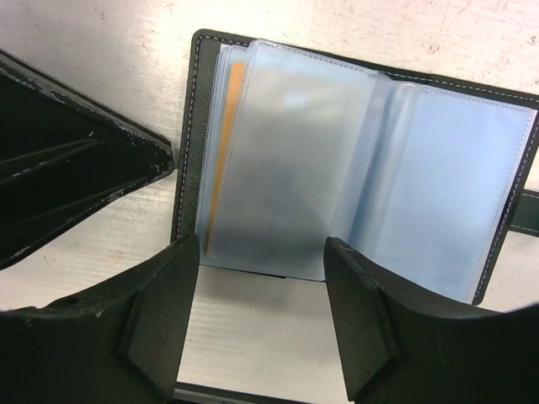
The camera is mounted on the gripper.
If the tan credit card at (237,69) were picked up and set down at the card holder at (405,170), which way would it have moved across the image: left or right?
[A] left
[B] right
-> B
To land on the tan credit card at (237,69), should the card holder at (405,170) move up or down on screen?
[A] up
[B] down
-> A
